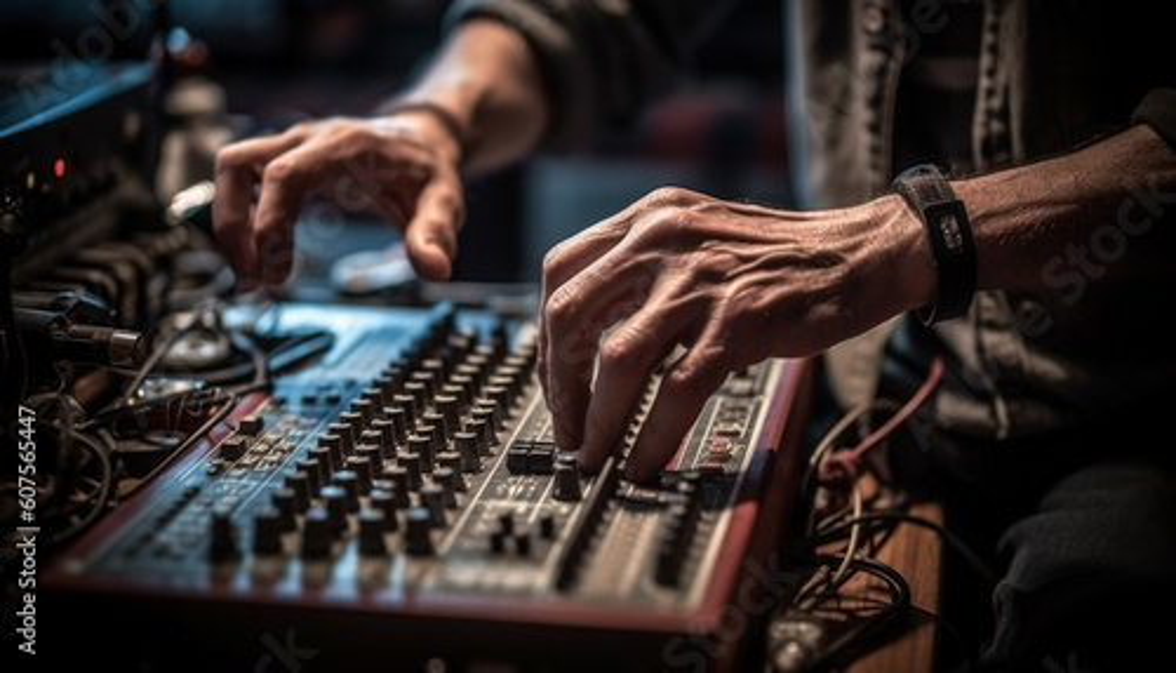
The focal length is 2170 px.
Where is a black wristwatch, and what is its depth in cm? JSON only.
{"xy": [941, 238], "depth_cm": 91.2}
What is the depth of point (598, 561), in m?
0.798
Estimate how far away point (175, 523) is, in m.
0.838
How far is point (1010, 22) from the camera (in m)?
1.053
